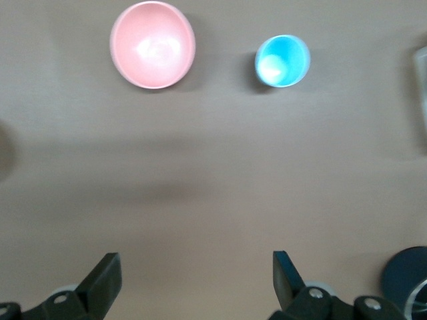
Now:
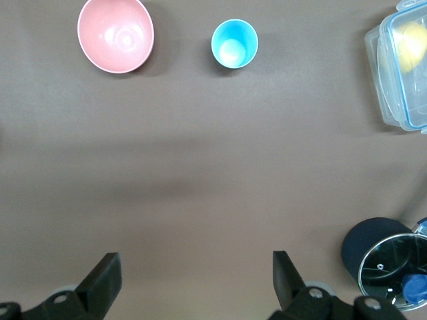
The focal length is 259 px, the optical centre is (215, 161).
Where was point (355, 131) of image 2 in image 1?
[399, 154]
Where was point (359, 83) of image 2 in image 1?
[405, 103]
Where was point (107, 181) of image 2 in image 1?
[132, 201]
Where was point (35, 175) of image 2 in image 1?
[54, 193]
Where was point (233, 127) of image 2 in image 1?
[269, 147]
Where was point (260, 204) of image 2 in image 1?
[295, 229]
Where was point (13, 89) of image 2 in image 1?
[36, 102]
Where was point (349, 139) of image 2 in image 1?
[393, 163]
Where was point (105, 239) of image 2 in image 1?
[126, 263]
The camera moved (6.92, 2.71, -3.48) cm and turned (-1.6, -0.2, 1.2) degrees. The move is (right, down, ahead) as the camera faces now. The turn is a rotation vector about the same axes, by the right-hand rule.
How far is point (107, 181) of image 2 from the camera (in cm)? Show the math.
In image 1: (132, 201)
Lens distortion: small
Corrected for the turn = (132, 201) rotated by (1.6, 0.2, -1.2) degrees = (134, 195)
Disparity in x = 134 - 107 = 27 px
Pixels from centre = 134 - 215 = -81 px
Depth = (focal length * move right - pixels from centre * move ahead) / disparity = (259 * 6.92 - (-81) * (-3.48)) / 27 = (1792.28 - 281.88) / 27 = 1510.4 / 27 = 55.9 cm
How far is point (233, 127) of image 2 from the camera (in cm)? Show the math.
In image 1: (269, 147)
Lens distortion: small
Corrected for the turn = (269, 147) rotated by (1.6, 0.2, -1.2) degrees = (270, 139)
Disparity in x = 270 - 233 = 37 px
Pixels from centre = 270 - 215 = 55 px
Depth = (focal length * move right - pixels from centre * move ahead) / disparity = (259 * 6.92 - 55 * (-3.48)) / 37 = (1792.28 - (-191.4)) / 37 = 1983.68 / 37 = 53.6 cm
